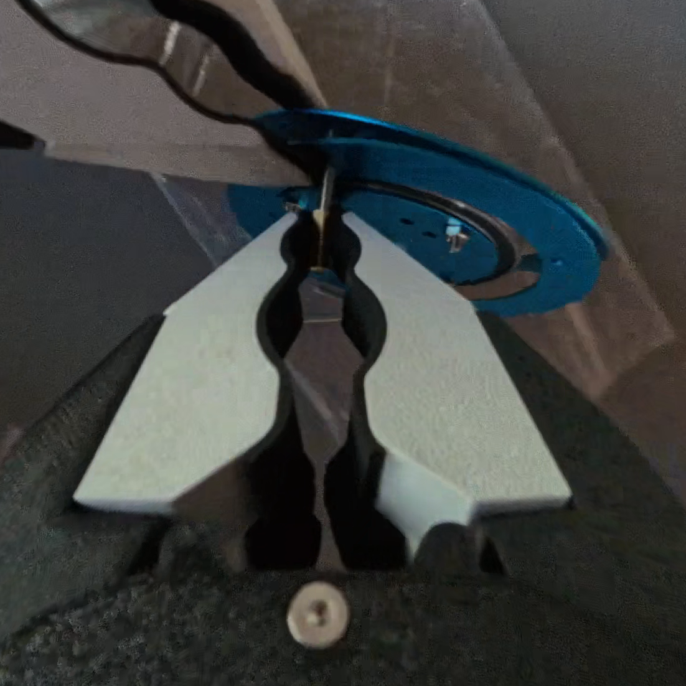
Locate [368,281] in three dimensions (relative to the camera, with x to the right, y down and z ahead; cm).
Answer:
(0.5, -1.4, 10.3)

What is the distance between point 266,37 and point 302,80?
0.044 feet

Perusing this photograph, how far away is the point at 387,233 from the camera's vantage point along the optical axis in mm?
154

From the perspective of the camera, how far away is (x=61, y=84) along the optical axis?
0.09 metres

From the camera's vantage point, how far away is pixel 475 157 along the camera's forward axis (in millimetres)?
108

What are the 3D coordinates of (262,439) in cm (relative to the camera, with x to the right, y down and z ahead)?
(-1.2, 1.3, 7.4)

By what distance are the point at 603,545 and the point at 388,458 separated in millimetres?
27

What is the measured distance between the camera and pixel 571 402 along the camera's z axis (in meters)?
0.08

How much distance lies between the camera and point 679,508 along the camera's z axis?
0.07 m

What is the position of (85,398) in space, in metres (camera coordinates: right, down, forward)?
(-0.040, 0.008, 0.079)

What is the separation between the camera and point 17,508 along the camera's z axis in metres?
0.07

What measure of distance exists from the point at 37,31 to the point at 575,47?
0.821 feet

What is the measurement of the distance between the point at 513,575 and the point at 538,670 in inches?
0.43

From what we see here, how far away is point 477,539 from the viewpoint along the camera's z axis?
2.58 inches

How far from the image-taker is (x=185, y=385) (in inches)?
3.19

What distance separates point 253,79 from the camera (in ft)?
0.37
